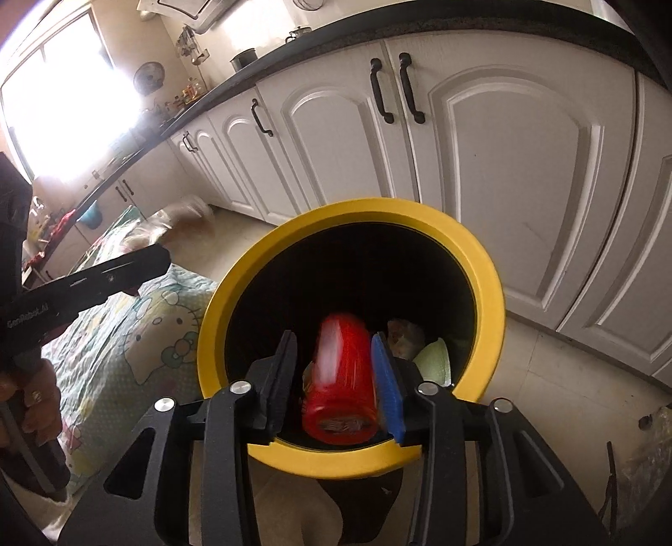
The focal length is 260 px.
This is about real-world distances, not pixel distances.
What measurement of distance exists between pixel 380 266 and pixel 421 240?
8.1 centimetres

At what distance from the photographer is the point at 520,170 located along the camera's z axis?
1.001 feet

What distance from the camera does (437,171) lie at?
0.426 meters

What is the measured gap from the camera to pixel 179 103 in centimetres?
149.8

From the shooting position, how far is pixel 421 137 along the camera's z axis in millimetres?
393

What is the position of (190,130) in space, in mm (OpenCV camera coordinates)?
(-704, -717, 977)

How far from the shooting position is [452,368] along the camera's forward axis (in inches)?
9.38

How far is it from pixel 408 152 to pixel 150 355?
0.511 metres

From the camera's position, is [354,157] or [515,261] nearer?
[515,261]

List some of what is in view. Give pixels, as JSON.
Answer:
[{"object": "red can", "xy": [340, 378]}]

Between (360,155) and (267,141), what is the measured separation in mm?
346

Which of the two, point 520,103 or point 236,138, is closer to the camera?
point 520,103

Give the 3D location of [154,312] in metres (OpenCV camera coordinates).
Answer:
(-0.181, 0.037, 0.214)

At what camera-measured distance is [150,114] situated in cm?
139.6

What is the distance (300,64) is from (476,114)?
0.369 meters

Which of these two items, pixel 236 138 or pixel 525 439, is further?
pixel 236 138

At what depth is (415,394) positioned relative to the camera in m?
0.075

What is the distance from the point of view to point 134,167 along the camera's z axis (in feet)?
3.903
